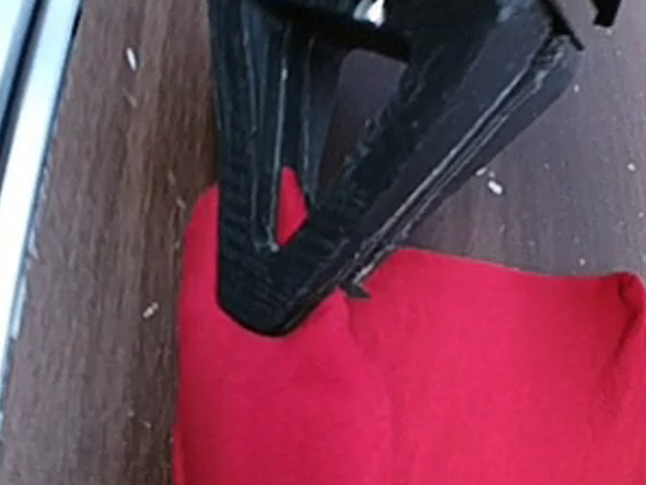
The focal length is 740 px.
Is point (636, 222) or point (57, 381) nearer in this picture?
point (57, 381)

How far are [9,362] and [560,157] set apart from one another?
0.583 feet

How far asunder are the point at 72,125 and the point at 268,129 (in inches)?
2.05

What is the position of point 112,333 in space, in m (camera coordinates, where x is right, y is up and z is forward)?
(-0.044, -0.020, 0.151)

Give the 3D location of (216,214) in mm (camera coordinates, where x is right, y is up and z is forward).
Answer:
(-23, 6, 156)

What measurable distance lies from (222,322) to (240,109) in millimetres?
42

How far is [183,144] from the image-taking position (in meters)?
0.173

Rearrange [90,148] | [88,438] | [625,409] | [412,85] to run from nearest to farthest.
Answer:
[412,85] < [88,438] < [90,148] < [625,409]

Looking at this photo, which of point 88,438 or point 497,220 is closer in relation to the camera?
point 88,438

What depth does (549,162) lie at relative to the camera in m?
0.231

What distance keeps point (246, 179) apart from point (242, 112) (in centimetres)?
1.3

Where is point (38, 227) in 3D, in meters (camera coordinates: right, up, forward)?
(-0.061, 0.003, 0.151)

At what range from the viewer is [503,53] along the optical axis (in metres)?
0.112

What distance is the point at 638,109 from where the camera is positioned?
0.267m

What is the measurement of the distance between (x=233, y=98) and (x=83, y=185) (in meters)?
0.044

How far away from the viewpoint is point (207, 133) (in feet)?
0.582

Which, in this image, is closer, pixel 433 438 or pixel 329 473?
pixel 329 473

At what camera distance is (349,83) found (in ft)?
0.661

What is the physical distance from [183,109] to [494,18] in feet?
0.302

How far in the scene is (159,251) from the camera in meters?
0.162

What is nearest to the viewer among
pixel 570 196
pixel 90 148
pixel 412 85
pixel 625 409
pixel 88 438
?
pixel 412 85

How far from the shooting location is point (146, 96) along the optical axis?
0.173 meters

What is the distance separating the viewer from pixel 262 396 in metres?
0.134
